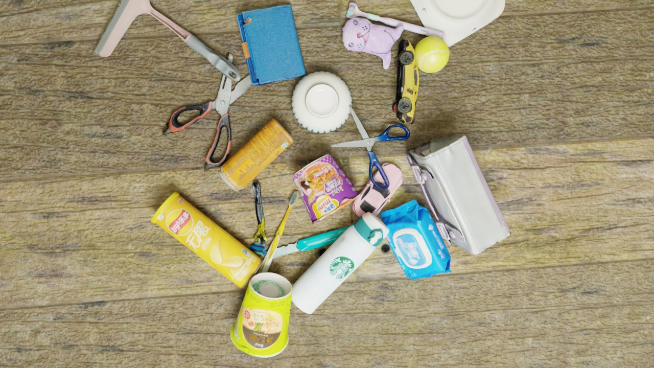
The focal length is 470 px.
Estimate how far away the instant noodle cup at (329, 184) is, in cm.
87.1
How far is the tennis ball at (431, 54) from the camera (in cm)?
86.7
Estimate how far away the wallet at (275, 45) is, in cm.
86.6
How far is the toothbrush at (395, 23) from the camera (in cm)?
87.4
